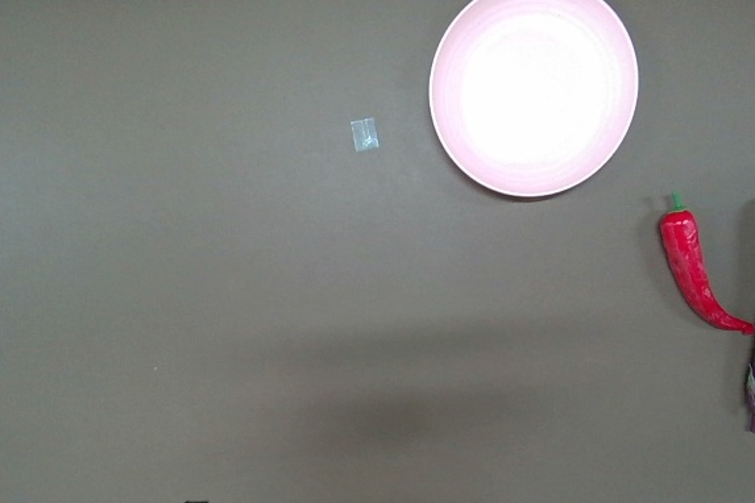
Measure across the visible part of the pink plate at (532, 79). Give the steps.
Actual size ≈ 19.7 cm
Edge pixels: (430, 98), (637, 98)
Size in pixels = 637 − 430 = 207 px
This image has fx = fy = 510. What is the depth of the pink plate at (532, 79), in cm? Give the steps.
Depth = focal length × actual size ÷ size in pixels = 510 × 19.7 ÷ 207 = 48.5 cm
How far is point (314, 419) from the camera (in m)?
0.579
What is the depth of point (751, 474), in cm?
56.7
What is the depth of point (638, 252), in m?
0.531
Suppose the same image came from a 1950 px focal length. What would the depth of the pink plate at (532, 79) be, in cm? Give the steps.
Depth = focal length × actual size ÷ size in pixels = 1950 × 19.7 ÷ 207 = 185.6 cm
